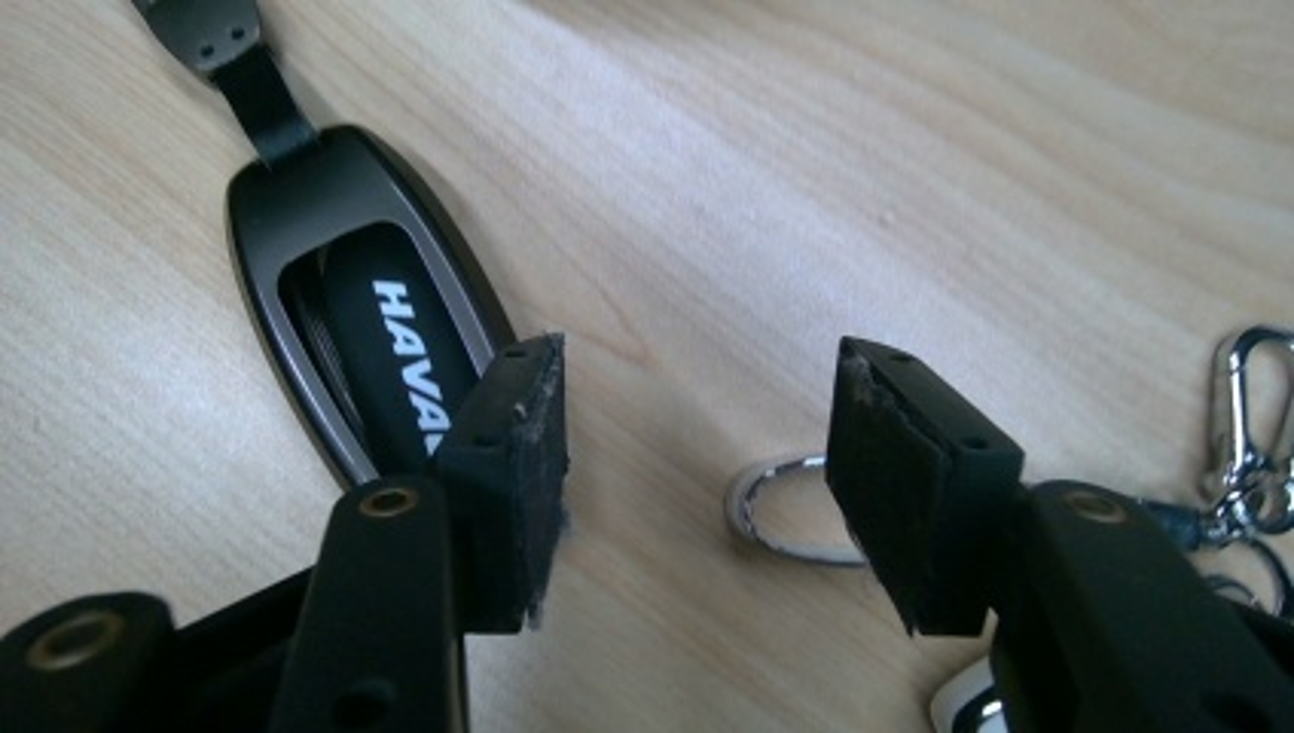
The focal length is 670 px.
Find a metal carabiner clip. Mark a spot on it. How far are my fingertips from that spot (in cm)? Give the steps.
Where the fingertips would meet: pixel (698, 405), depth ≈ 11.2 cm
Metal carabiner clip: pixel (1252, 481), depth ≈ 13.8 cm
Ahead = object depth − fingertip depth = 13.8 − 11.2 = 2.6 cm
Right of the fingertips ≈ 11.8 cm
Down from the fingertips ≈ 1.8 cm
Straight-line distance = √(ahead² + right² + down²) = √(2.6² + 11.8² + 1.8²) = 12.2 cm
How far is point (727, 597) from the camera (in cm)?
13.3
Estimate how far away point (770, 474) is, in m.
0.136
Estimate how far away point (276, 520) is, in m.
0.129
